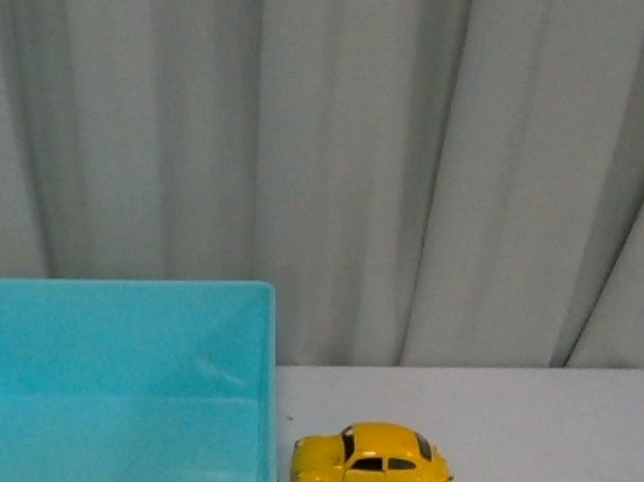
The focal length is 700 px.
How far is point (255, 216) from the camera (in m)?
0.536
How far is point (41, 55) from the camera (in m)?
0.476
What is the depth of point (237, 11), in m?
0.458
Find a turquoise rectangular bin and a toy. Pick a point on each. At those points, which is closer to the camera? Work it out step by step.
Turquoise rectangular bin: at (111, 396), depth ≈ 56.0 cm
Toy: at (378, 460), depth ≈ 45.1 cm
Depths: 45.1 < 56.0
Closer: toy
